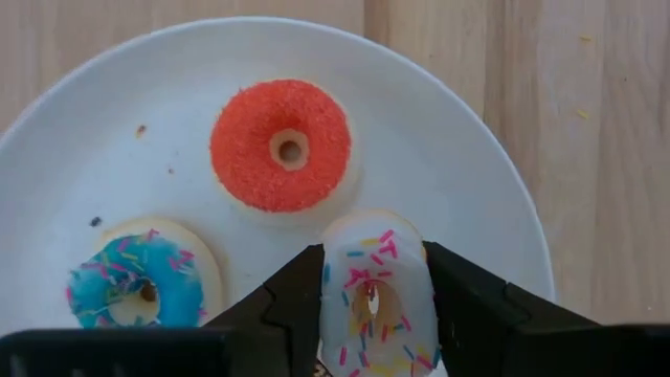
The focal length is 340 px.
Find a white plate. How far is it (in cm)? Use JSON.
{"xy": [82, 172], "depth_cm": 11.6}
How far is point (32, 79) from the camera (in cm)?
12.6
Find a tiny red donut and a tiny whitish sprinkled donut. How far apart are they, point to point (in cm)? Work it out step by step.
Tiny red donut: pixel (283, 109), depth ≈ 10.5 cm
Tiny whitish sprinkled donut: pixel (380, 344), depth ≈ 8.9 cm
Difference in the image plane ≈ 7.1 cm
Depth difference = 10.5 − 8.9 = 1.6 cm
Total distance = √(difference in the image plane² + depth difference²) = √(7.1² + 1.6²) = 7.3 cm
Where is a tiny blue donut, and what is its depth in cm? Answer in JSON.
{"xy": [154, 260], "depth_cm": 10.8}
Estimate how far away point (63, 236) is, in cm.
11.6
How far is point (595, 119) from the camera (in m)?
0.13
